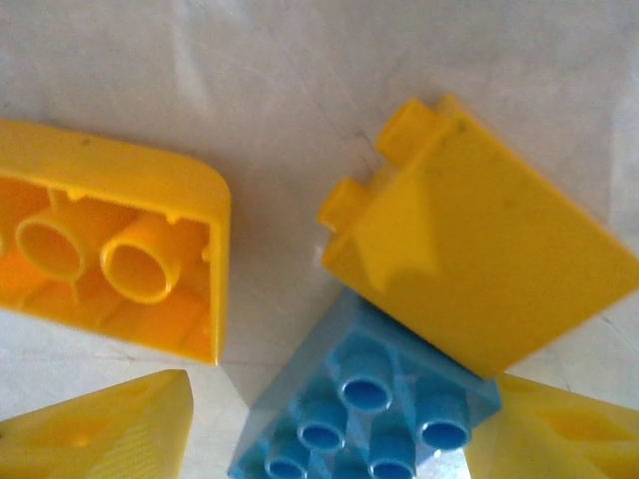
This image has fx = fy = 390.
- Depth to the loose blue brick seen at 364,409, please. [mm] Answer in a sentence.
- Along the camera's viewing axis, the loose blue brick seen at 364,409 is 67 millimeters out.
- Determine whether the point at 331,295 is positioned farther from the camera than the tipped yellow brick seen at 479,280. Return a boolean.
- True
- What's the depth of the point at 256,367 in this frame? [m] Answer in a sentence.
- The depth of the point at 256,367 is 0.104 meters.
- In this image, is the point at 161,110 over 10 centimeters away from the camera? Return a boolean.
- False
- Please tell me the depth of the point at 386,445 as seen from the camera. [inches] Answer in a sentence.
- The point at 386,445 appears at a camera distance of 2.9 inches.
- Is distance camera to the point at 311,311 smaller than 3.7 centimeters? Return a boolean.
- False
